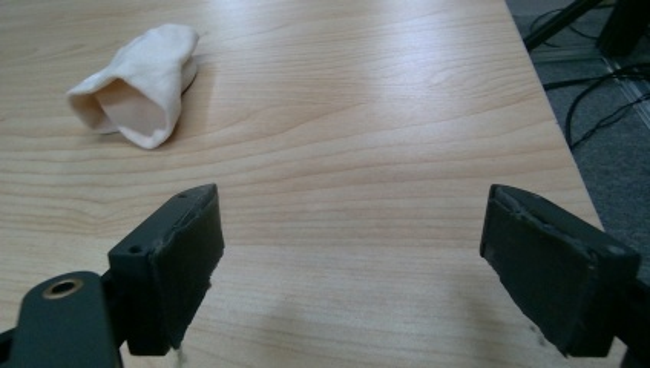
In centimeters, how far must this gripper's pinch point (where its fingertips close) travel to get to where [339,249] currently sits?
2.4

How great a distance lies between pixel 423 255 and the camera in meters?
0.120

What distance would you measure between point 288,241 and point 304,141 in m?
0.056

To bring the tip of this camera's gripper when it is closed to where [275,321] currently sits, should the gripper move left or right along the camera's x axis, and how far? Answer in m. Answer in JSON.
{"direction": "left", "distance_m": 0.026}

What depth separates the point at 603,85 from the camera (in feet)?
3.748

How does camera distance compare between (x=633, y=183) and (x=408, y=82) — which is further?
(x=633, y=183)

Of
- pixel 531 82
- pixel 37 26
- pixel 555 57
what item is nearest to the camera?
pixel 531 82

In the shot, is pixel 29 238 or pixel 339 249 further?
pixel 29 238

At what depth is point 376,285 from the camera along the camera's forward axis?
0.382 feet

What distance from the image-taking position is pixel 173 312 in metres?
0.068

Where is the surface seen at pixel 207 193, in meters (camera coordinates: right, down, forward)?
(-0.031, 0.003, 0.089)

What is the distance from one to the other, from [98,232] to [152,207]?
25mm

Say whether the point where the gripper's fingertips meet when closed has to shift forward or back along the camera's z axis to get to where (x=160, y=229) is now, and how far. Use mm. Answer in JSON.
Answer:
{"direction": "back", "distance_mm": 42}

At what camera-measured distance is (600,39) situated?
123.6 cm

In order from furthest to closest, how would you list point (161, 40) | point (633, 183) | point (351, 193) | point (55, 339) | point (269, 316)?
1. point (633, 183)
2. point (161, 40)
3. point (351, 193)
4. point (269, 316)
5. point (55, 339)

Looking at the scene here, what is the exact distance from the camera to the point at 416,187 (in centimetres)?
13.9

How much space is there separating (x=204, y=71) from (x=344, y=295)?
0.181 meters

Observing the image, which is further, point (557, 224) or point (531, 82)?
point (531, 82)

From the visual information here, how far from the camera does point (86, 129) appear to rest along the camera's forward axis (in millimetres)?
204

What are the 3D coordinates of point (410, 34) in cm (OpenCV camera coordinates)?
(5.5, -9.6, 21.3)

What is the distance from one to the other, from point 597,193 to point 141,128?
109.9 cm

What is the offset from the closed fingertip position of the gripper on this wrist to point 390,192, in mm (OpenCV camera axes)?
(19, -3, 27)

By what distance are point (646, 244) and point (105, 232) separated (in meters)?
1.087

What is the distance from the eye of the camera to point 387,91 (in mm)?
181

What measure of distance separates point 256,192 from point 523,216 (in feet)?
0.353

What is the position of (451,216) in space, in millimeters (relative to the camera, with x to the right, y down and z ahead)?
(49, 13, 128)

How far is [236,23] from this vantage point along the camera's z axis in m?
0.262
